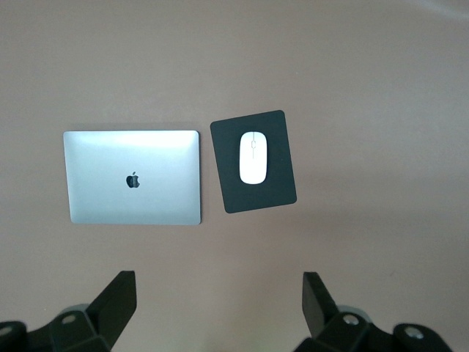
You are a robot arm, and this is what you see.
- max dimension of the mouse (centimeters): 11
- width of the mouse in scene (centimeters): 6
